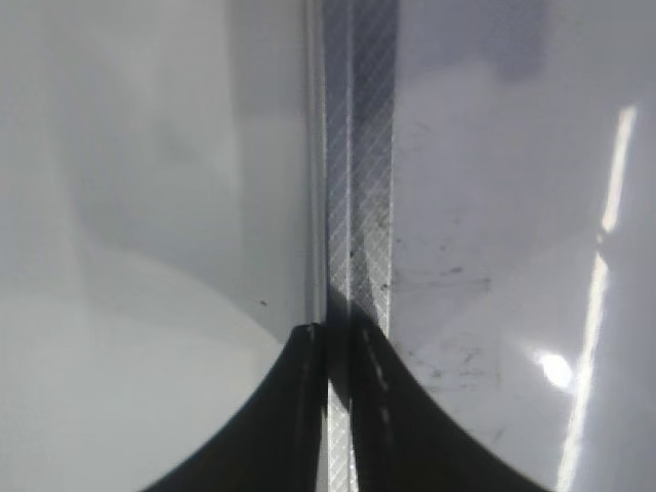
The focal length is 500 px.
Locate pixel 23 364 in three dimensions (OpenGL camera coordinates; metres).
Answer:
(-0.069, -0.030, -0.115)

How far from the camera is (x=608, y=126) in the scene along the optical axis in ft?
0.392

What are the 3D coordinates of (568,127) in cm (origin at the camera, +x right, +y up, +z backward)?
(5.6, 2.4, -11.8)

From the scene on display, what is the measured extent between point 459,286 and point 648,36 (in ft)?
0.233

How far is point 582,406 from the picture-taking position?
0.484 feet

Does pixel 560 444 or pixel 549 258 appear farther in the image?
pixel 560 444

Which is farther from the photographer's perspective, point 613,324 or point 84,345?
point 613,324

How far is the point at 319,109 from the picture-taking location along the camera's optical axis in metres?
0.107

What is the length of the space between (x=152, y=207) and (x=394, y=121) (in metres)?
0.056

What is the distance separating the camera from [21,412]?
11.8 cm

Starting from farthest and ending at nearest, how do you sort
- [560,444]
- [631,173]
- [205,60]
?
[560,444]
[631,173]
[205,60]

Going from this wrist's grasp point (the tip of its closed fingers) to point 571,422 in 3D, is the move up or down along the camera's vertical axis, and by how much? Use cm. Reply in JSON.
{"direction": "down", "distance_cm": 2.1}

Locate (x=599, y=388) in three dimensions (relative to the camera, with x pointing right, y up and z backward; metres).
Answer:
(0.078, -0.046, -0.146)

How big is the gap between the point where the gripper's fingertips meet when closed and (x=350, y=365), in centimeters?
0.5

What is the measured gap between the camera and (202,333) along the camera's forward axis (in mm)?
122

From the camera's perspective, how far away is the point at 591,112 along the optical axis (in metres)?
0.117

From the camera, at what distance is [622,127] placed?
0.120m

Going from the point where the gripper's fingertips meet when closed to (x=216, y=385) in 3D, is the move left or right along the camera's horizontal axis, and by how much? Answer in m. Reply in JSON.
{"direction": "left", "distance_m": 0.031}

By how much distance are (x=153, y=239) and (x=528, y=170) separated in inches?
3.45

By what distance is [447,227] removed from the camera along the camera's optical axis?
120 mm

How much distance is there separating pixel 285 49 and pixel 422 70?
29 mm

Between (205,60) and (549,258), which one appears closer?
(205,60)

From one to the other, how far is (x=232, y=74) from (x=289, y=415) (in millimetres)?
69

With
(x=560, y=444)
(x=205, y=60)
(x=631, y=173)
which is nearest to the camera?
(x=205, y=60)

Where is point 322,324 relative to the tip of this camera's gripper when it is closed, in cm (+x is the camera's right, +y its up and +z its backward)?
(-0.4, 1.2, -0.2)

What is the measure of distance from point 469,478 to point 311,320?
0.224 feet

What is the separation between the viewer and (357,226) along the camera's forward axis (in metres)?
0.115
